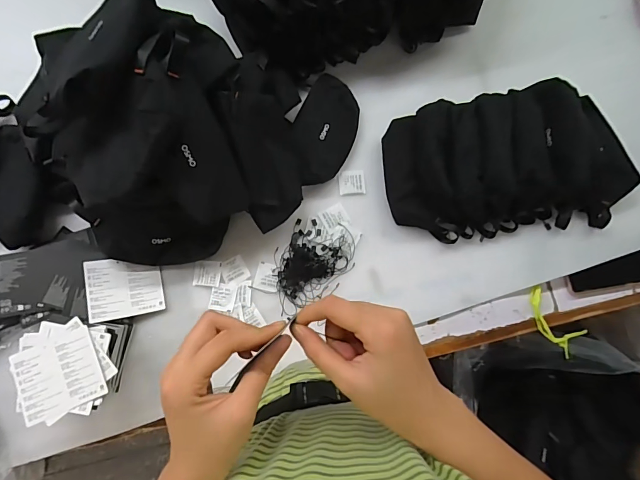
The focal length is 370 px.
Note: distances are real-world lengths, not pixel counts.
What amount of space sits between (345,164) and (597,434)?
826 millimetres

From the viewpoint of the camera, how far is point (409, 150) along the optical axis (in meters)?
0.577

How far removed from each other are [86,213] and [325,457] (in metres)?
0.462

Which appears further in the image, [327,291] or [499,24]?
[499,24]

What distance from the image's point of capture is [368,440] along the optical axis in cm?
29.1

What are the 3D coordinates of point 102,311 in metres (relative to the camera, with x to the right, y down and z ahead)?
(-0.310, 0.102, 0.528)

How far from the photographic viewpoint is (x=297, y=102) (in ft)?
1.934

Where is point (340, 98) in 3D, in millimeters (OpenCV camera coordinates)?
(33, -225, 588)

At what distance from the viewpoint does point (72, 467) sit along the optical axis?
119.6 cm

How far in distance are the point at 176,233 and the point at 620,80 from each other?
0.782m

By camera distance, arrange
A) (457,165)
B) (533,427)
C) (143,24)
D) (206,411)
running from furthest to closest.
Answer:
(533,427) → (457,165) → (143,24) → (206,411)

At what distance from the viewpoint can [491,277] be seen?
0.589 metres

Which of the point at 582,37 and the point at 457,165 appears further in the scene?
the point at 582,37

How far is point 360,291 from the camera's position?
58.3 cm

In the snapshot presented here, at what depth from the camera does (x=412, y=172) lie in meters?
0.568

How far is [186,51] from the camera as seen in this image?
0.424 m

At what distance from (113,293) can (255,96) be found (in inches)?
13.72

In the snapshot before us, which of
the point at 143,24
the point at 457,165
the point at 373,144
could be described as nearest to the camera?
the point at 143,24

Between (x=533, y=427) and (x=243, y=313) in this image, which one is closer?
(x=243, y=313)

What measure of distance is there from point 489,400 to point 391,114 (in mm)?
656

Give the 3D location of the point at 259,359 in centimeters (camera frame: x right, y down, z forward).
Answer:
(-4.3, 8.5, 26.3)

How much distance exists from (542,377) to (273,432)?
76.9 cm

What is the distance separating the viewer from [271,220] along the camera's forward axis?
541 millimetres
